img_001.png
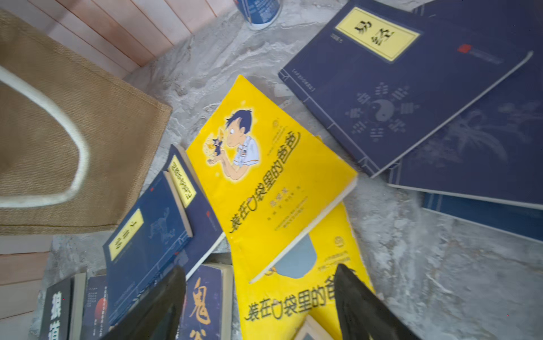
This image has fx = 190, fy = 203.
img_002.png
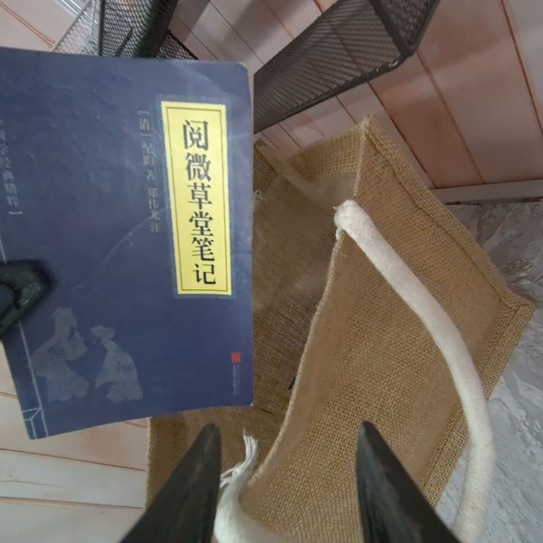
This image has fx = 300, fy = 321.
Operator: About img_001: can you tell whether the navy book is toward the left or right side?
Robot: right
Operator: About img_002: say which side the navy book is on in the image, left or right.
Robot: left
